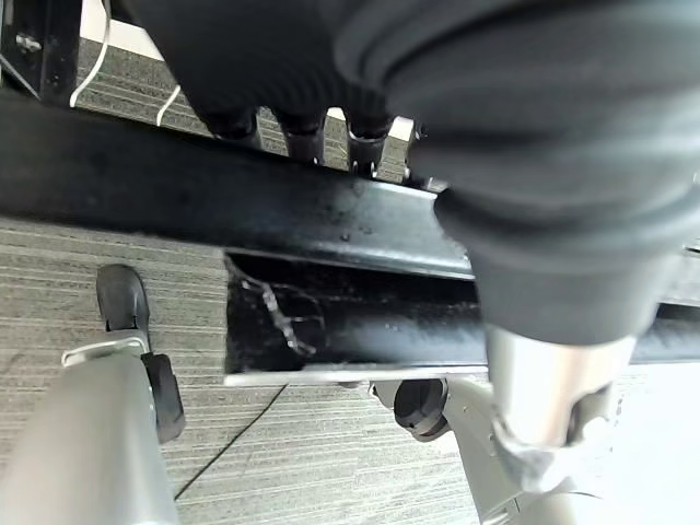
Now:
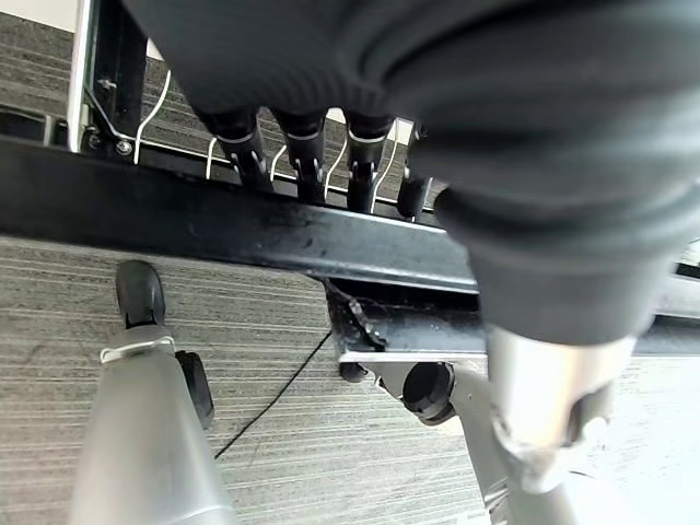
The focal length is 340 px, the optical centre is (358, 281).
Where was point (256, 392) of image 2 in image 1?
[247, 399]
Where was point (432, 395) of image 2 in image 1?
[424, 408]
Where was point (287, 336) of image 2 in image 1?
hidden
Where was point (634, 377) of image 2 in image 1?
[643, 378]
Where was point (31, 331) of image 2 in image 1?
[9, 340]
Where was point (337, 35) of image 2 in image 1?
on the gripper
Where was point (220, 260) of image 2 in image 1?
moved
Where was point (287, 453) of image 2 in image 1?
[280, 461]
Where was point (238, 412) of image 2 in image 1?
[229, 421]
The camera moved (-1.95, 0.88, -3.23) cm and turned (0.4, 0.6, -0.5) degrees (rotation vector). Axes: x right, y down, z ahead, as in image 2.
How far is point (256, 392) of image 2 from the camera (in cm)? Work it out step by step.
Match in image 1: (247, 399)
Lens distortion: small
Without the rotation = (247, 399) rotated by (-0.4, -0.6, 0.5) degrees = (242, 401)
Parallax in x = 242 − 256 = -14 px
Pixels from centre = 242 − 358 = -116 px
Depth = (focal length × move right − pixels from centre × move ahead) ÷ parallax = (340 × (-1.95) − (-116) × (-3.23)) ÷ (-14) = (-663 − 374.68) ÷ (-14) = -1037.68 ÷ (-14) = 74.1 cm
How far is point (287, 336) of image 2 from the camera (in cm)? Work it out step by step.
Match in image 1: hidden, so can't triangulate
Estimated depth ≈ 73.9 cm
